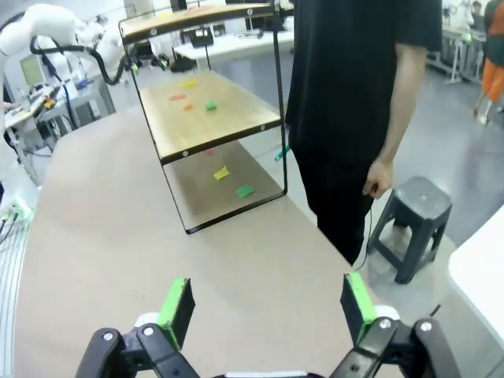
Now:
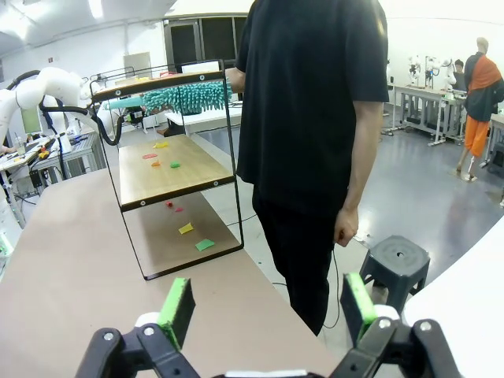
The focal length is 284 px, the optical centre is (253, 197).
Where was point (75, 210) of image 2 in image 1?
[95, 161]
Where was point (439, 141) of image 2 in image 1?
[455, 80]
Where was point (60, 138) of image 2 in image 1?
[65, 85]
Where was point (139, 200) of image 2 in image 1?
[182, 150]
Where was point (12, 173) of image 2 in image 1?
[19, 128]
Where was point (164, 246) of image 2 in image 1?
[202, 195]
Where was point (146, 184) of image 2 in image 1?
[185, 131]
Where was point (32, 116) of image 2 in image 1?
[33, 67]
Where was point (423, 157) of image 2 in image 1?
[439, 94]
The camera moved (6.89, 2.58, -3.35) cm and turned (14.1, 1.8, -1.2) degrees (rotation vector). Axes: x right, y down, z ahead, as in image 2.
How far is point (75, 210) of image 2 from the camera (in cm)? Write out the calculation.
Same point in image 1: (95, 161)
Lens distortion: too large to triangulate
Depth by eye ≈ 78.4 cm
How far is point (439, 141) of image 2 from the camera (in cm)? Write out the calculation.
Same point in image 1: (455, 80)
Lens distortion: too large to triangulate
Depth by eye ≈ 353.8 cm
